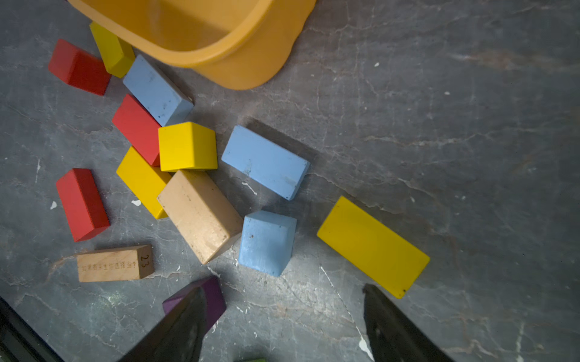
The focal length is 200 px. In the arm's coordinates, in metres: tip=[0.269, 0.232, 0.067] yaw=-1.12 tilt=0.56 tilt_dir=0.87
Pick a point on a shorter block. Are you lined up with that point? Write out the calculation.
Shorter block: at (269, 231)
Going straight down, the gripper lands at: (304, 256)
Offset right in the image ≈ -0.017 m
Offset up in the image ≈ 0.022 m
Image right, in the arm's axes = (cos(yaw), sin(yaw)) = (cos(-1.12), sin(-1.12)) = (0.436, -0.900)
Image up, in the arm's axes = (-sin(yaw), cos(yaw)) = (0.900, 0.436)
Move = offset right · image right + offset up · image up = -0.017 · (0.436, -0.900) + 0.022 · (0.900, 0.436) = (0.012, 0.025) m
Goal = tip + move = (0.269, 0.232) + (0.012, 0.025) = (0.281, 0.257) m
Length of the move = √(0.012² + 0.025²) = 0.028 m
Lined up (within 0.02 m)? 0.028 ≥ 0.02, so no
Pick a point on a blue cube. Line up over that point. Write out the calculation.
Blue cube: at (266, 162)
Going straight down, the gripper lands at: (304, 256)
Offset right in the image ≈ -0.024 m
Offset up in the image ≈ 0.064 m
Image right, in the arm's axes = (cos(yaw), sin(yaw)) = (cos(-1.12), sin(-1.12)) = (0.436, -0.900)
Image up, in the arm's axes = (-sin(yaw), cos(yaw)) = (0.900, 0.436)
Move = offset right · image right + offset up · image up = -0.024 · (0.436, -0.900) + 0.064 · (0.900, 0.436) = (0.047, 0.050) m
Goal = tip + move = (0.269, 0.232) + (0.047, 0.050) = (0.316, 0.282) m
Length of the move = √(0.047² + 0.050²) = 0.069 m
Already lined up (within 0.02 m)? 0.069 ≥ 0.02, so no
